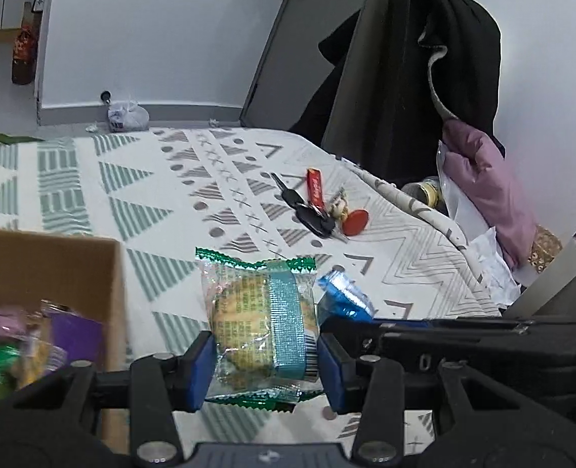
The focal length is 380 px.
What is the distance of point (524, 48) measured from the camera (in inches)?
28.91

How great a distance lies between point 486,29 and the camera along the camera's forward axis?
2.135 feet

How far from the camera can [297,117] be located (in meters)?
1.46

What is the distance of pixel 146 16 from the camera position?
1.19 metres

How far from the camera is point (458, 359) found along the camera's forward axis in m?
0.12

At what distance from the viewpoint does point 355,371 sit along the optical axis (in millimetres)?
103

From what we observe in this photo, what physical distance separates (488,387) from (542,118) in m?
0.93

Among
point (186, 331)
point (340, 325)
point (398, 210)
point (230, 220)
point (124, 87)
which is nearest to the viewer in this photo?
point (340, 325)

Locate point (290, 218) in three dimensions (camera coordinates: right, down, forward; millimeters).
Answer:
(4, -21, 508)

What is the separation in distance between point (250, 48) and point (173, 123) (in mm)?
479

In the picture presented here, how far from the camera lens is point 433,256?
511mm

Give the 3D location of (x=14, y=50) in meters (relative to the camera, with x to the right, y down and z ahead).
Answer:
(-1.260, -0.888, 1.263)

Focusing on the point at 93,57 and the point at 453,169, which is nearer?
the point at 453,169

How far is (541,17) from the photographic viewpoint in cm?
67.4

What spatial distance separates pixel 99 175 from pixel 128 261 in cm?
15.5

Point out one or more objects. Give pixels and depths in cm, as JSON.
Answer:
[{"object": "biscuit packet", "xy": [258, 324], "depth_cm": 15.2}, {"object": "cardboard box", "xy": [24, 257], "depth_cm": 23.7}]

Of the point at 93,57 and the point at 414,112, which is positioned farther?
the point at 93,57

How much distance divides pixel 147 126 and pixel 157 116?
0.536 feet
